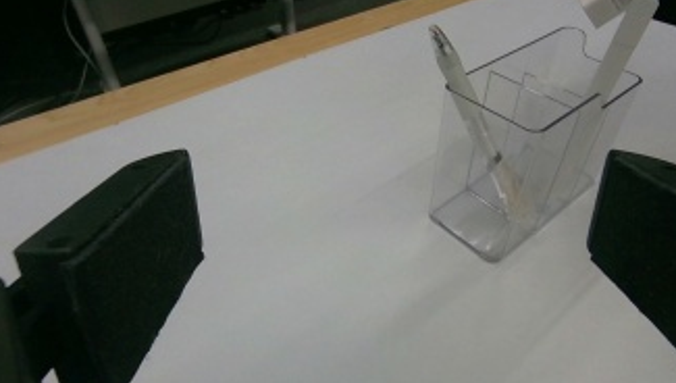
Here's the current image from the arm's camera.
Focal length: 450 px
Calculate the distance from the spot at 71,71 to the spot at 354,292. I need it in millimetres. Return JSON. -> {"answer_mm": 1895}
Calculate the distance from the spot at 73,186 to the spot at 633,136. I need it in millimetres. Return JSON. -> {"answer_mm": 461}
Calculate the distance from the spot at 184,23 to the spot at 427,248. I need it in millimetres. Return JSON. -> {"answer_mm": 2262}
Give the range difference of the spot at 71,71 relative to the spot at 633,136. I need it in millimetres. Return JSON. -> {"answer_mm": 1400}
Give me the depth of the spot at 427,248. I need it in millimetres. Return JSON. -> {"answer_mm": 295}
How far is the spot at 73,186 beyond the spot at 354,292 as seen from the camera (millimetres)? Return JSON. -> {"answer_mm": 82}
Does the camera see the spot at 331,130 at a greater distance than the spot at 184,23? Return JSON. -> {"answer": false}
